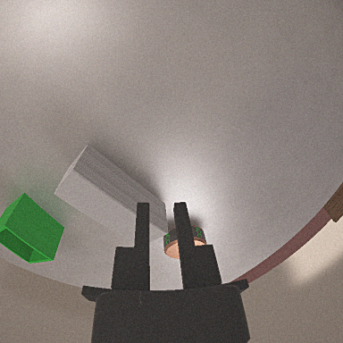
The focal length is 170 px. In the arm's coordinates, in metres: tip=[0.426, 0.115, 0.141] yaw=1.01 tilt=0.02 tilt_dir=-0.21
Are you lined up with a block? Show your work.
Block: at (109, 195)
Going straight down, the gripper lands at: (156, 147)
Error right in the picture ≈ -0.053 m
Error up in the picture ≈ -0.027 m
Picture right, in the arm's axes = (cos(yaw), sin(yaw)) = (cos(1.01), sin(1.01)) = (0.532, 0.847)
Picture up, in the arm's axes = (-sin(yaw), cos(yaw)) = (-0.847, 0.532)
Move = error right × picture right + error up × picture up = -0.053 × (0.532, 0.847) + (-0.027) × (-0.847, 0.532) = (-0.005, -0.059) m
New position = tip + move = (0.426, 0.115) + (-0.005, -0.059) = (0.421, 0.056) m
Distance to move = √((-0.005)² + (-0.059)²) = 0.059 m
Lined up (within 0.02 m)? 0.059 ≥ 0.02, so no
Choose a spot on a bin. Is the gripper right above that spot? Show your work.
Bin: at (29, 230)
Going straight down, the gripper lands at: (156, 147)
Error right in the picture ≈ -0.219 m
Error up in the picture ≈ -0.122 m
Picture right, in the arm's axes = (cos(yaw), sin(yaw)) = (cos(1.01), sin(1.01)) = (0.532, 0.847)
Picture up, in the arm's axes = (-sin(yaw), cos(yaw)) = (-0.847, 0.532)
Move = error right × picture right + error up × picture up = -0.219 × (0.532, 0.847) + (-0.122) × (-0.847, 0.532) = (-0.013, -0.250) m
New position = tip + move = (0.426, 0.115) + (-0.013, -0.250) = (0.413, -0.135) m
Distance to move = √((-0.013)² + (-0.250)²) = 0.250 m
Lined up (within 0.02 m)? 0.250 ≥ 0.02, so no
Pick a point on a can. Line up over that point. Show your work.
Can: at (173, 241)
Going straight down, the gripper lands at: (156, 147)
Error right in the picture ≈ 0.034 m
Error up in the picture ≈ -0.170 m
Picture right, in the arm's axes = (cos(yaw), sin(yaw)) = (cos(1.01), sin(1.01)) = (0.532, 0.847)
Picture up, in the arm's axes = (-sin(yaw), cos(yaw)) = (-0.847, 0.532)
Move = error right × picture right + error up × picture up = 0.034 × (0.532, 0.847) + (-0.170) × (-0.847, 0.532) = (0.162, -0.062) m
New position = tip + move = (0.426, 0.115) + (0.162, -0.062) = (0.588, 0.053) m
Distance to move = √(0.162² + (-0.062)²) = 0.173 m
Lined up before moving (within 0.02 m)? 0.173 ≥ 0.02, so no
